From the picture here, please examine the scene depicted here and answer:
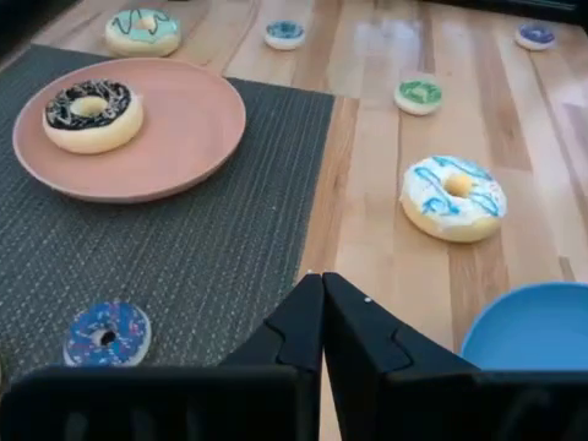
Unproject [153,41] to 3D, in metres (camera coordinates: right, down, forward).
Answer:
(-0.156, -0.199, 0.437)

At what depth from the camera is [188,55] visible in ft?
1.531

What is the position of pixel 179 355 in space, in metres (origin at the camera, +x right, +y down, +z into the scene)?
(-0.071, 0.084, 0.244)

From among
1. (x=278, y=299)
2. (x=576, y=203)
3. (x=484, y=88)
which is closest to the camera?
(x=278, y=299)

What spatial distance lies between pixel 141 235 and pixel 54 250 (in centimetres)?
6.1

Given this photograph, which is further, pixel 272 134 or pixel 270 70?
pixel 270 70

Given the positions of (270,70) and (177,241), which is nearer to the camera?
(177,241)

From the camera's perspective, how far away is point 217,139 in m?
0.361

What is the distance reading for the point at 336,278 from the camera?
0.338 feet

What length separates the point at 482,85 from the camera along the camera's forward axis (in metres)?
0.477

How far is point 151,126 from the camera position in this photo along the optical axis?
371 millimetres

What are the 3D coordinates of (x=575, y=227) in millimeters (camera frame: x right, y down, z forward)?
(243, 6, 343)

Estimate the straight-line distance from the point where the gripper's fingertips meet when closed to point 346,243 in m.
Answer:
0.204

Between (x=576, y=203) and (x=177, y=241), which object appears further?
(x=576, y=203)

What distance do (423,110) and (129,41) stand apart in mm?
327

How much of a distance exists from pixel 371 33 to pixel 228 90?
10.23 inches

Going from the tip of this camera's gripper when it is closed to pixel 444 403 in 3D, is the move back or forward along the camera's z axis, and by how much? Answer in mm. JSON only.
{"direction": "back", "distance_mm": 69}

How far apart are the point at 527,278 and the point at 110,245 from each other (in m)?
0.316

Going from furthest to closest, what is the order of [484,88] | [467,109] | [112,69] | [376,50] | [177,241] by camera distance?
[376,50] > [484,88] > [467,109] > [112,69] > [177,241]

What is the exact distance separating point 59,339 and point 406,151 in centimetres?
32.6

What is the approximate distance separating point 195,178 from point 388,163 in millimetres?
180

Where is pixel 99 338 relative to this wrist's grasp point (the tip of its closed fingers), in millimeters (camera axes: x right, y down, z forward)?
(-124, 50, 123)

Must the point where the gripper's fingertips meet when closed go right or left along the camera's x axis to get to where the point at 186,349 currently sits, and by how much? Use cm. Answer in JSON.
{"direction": "left", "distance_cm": 7.6}

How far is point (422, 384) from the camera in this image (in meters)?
0.045

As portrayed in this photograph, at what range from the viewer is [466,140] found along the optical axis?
0.407 meters

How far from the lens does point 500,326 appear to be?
0.258 metres

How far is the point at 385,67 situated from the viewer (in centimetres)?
48.4
